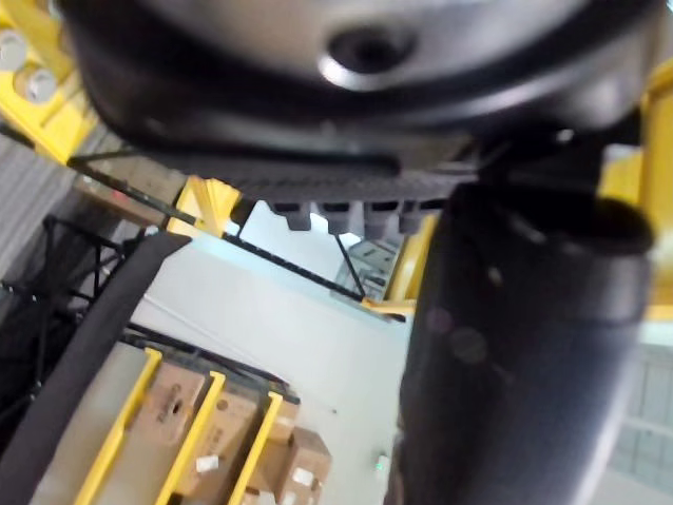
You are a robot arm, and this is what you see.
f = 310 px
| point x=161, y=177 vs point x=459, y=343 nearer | point x=459, y=343 |
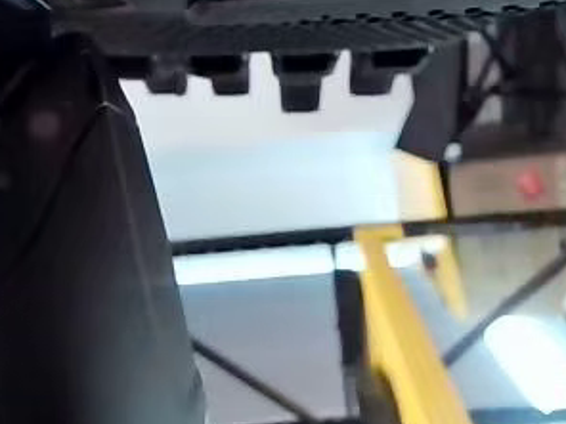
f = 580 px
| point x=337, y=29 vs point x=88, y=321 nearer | point x=88, y=321 |
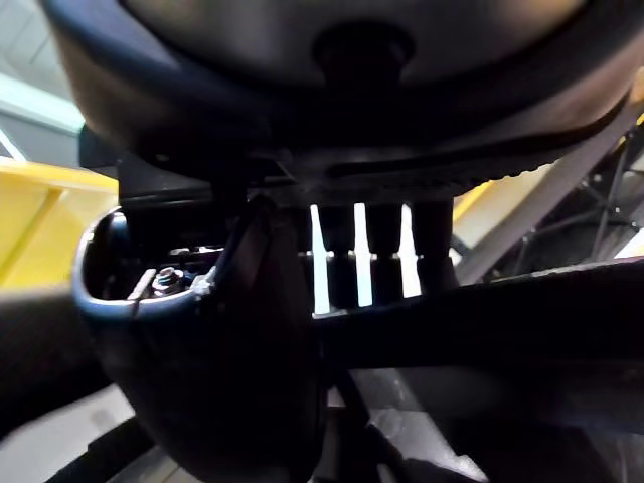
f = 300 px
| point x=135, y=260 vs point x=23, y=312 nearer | point x=135, y=260 |
